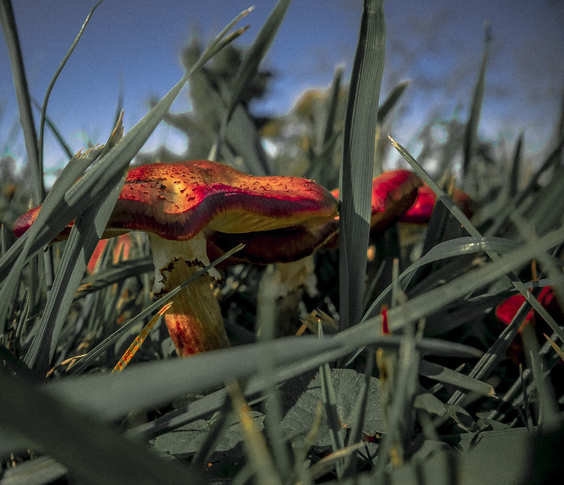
1. What's the camera depth reading for the grass blade near (74, 268)?
9.9cm
